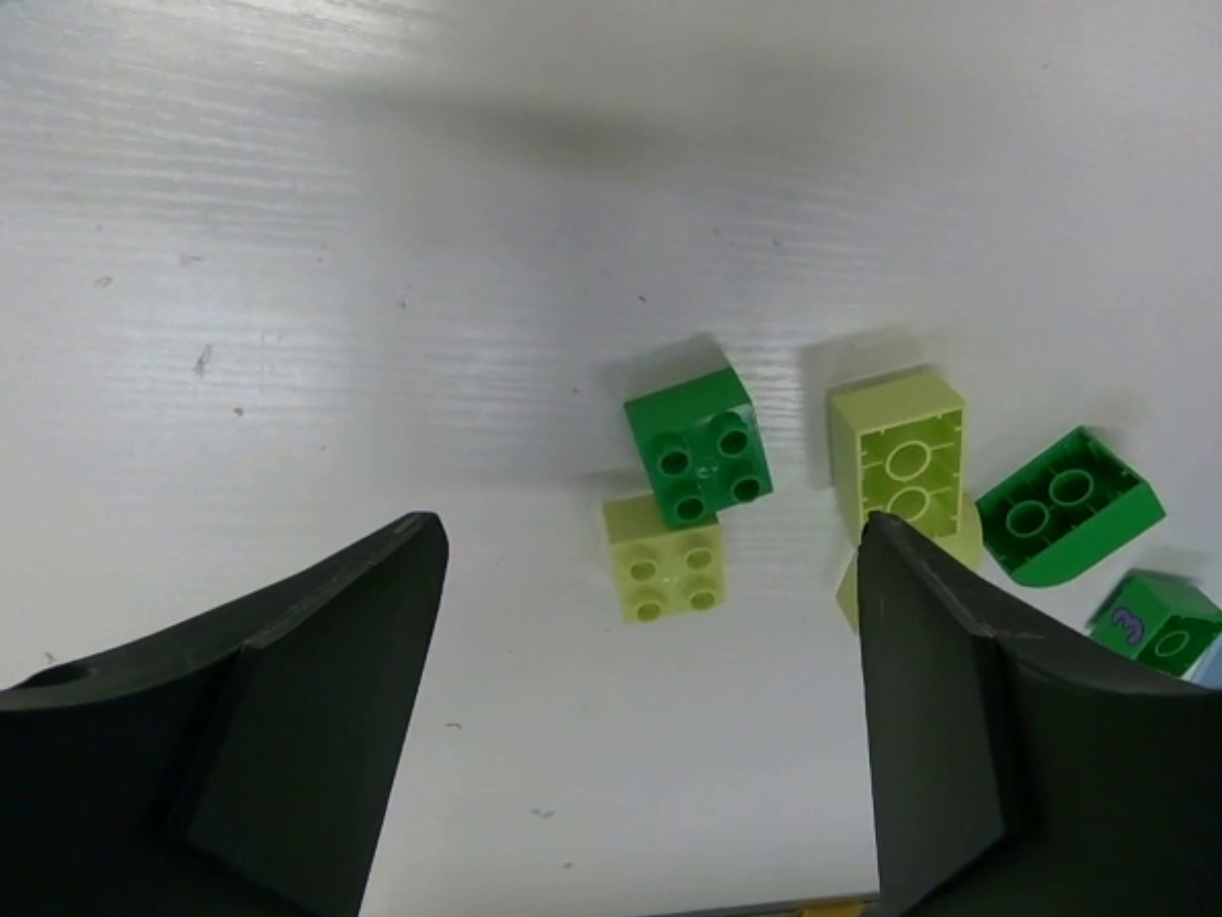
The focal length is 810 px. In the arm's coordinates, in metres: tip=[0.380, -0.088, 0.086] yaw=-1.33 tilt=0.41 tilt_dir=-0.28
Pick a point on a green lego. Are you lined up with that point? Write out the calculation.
Green lego: at (694, 427)
Going straight down, the gripper lands at: (576, 371)
Offset right in the picture: about 0.028 m
Offset up in the picture: about -0.009 m
Picture right, in the arm's axes = (cos(yaw), sin(yaw)) = (cos(-1.33), sin(-1.33)) = (0.238, -0.971)
Picture up, in the arm's axes = (-sin(yaw), cos(yaw)) = (0.971, 0.238)
Move = offset right * picture right + offset up * picture up = 0.028 * (0.238, -0.971) + (-0.009) * (0.971, 0.238) = (-0.002, -0.029) m
New position = tip + move = (0.380, -0.088) + (-0.002, -0.029) = (0.378, -0.117) m
Length of the move = sqrt((-0.002)^2 + (-0.029)^2) = 0.029 m
Lined up (within 0.02 m)? 0.029 >= 0.02, so no
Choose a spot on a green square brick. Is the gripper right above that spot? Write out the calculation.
Green square brick: at (1159, 622)
Going straight down, the gripper lands at: (576, 371)
Offset right in the picture: about 0.201 m
Offset up in the picture: about -0.106 m
Picture right, in the arm's axes = (cos(yaw), sin(yaw)) = (cos(-1.33), sin(-1.33)) = (0.238, -0.971)
Picture up, in the arm's axes = (-sin(yaw), cos(yaw)) = (0.971, 0.238)
Move = offset right * picture right + offset up * picture up = 0.201 * (0.238, -0.971) + (-0.106) * (0.971, 0.238) = (-0.055, -0.220) m
New position = tip + move = (0.380, -0.088) + (-0.055, -0.220) = (0.325, -0.308) m
Length of the move = sqrt((-0.055)^2 + (-0.220)^2) = 0.227 m
Lined up (within 0.02 m)? 0.227 >= 0.02, so no
